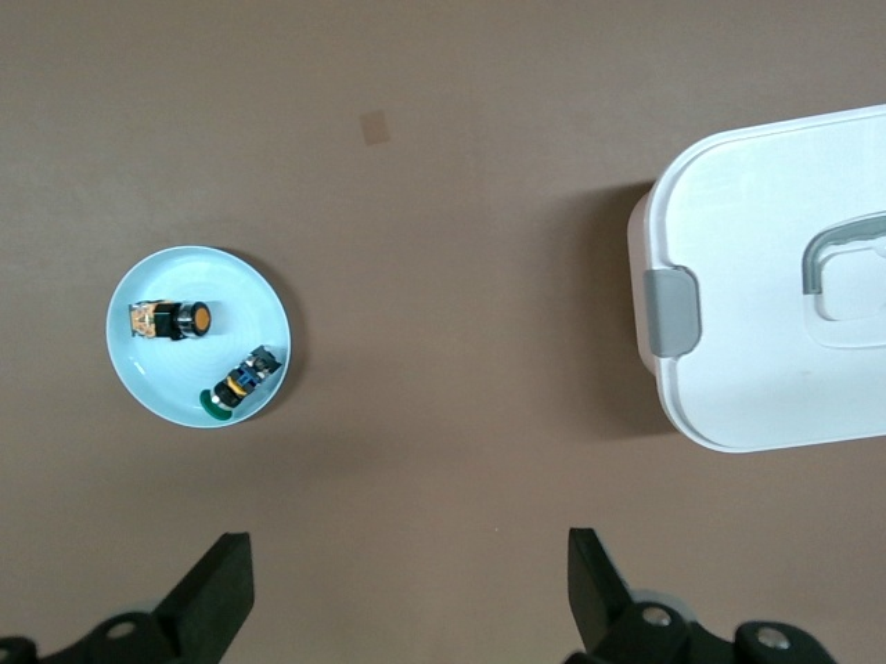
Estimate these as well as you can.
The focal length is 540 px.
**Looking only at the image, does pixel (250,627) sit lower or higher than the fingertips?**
Pixel (250,627) is lower in the image.

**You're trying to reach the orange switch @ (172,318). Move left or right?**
Should be left.

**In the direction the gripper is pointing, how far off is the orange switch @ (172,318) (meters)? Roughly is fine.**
Estimated 0.36 meters.

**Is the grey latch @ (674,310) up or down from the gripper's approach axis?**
Move up.

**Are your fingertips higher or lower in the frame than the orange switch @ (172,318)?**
The fingertips are lower in the frame.

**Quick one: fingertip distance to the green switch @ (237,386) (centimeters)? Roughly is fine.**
It's 40 centimeters.

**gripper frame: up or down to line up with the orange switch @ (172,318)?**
Move up.

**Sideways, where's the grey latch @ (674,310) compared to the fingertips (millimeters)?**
173 millimeters to the right or so.

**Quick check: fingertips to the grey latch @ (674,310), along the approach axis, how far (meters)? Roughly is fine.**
Around 0.22 meters to go.

